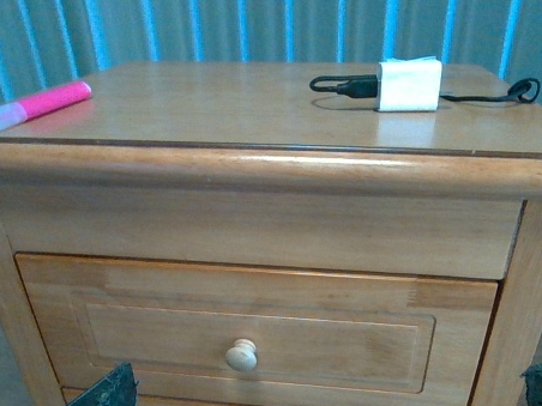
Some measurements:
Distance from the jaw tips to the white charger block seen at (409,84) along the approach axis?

322 millimetres

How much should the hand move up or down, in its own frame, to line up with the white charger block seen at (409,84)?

Up by 8 millimetres

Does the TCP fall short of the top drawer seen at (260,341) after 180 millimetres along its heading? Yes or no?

Yes

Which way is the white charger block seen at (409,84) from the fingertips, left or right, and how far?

Right by 90 millimetres

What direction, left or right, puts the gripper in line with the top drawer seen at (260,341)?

Left

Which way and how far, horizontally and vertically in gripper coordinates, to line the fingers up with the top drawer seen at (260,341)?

Left by 27 millimetres and down by 178 millimetres

